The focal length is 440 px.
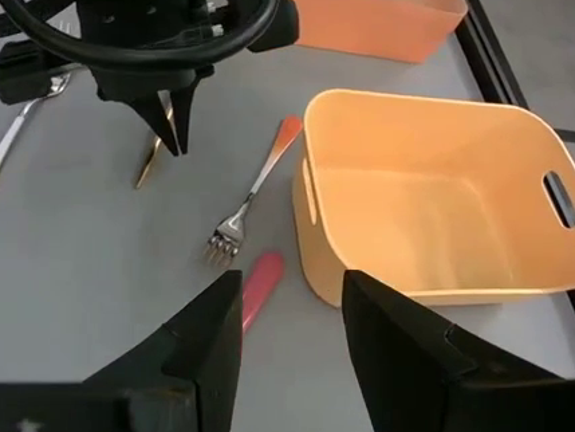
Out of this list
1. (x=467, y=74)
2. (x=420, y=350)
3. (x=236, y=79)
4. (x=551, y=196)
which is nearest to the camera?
(x=420, y=350)

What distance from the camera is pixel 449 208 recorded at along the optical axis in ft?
1.246

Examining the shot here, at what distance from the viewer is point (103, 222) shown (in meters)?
0.294

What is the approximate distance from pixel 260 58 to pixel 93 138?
0.181 metres

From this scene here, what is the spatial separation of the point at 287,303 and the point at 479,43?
0.377 m

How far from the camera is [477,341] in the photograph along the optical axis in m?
0.074

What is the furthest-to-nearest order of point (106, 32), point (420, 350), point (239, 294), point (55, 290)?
point (55, 290), point (106, 32), point (239, 294), point (420, 350)

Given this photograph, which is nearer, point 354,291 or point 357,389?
point 354,291

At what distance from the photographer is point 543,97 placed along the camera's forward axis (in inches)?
79.79

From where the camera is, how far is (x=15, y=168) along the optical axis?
0.297 metres

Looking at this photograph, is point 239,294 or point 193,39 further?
point 193,39

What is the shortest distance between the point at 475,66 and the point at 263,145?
0.276 metres

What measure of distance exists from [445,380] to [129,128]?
0.326 m

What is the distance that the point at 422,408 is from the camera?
7.1 cm

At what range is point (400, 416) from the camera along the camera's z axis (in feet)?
0.261

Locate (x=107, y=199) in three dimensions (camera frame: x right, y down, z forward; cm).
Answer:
(-12.8, -1.2, 30.4)

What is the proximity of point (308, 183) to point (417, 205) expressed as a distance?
0.420 ft

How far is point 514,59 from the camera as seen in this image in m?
2.130

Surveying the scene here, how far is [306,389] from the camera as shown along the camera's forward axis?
0.274m

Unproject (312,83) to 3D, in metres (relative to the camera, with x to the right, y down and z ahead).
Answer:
(0.024, -0.126, 0.420)

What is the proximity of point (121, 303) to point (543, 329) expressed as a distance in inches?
12.29

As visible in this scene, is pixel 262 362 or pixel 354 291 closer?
pixel 354 291

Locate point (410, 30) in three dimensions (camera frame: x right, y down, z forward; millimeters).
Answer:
(119, -180, 430)
